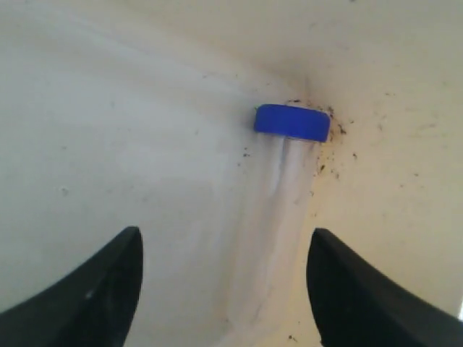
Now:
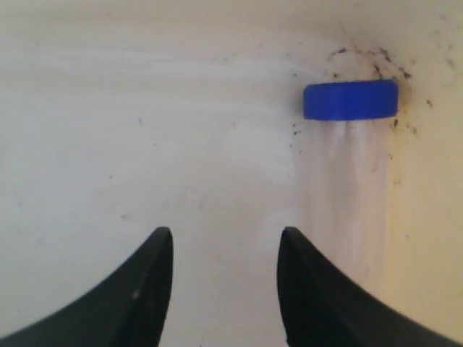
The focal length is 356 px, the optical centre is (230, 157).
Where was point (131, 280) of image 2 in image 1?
on the gripper
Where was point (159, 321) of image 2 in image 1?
on the gripper
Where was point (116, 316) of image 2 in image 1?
on the gripper
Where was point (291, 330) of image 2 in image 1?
on the gripper
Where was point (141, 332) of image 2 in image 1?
on the gripper
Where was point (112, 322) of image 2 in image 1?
on the gripper
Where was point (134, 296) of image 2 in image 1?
on the gripper
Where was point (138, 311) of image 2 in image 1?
on the gripper
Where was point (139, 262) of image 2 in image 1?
on the gripper
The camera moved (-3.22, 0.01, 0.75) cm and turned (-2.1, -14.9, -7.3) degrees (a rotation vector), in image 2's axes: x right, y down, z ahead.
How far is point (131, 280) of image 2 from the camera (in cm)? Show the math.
In image 1: it moves with the camera, so can't triangulate
Depth by eye ~ 8.3 cm
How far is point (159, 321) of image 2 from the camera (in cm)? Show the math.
In image 1: it moves with the camera, so can't triangulate
Depth by eye ~ 9.8 cm
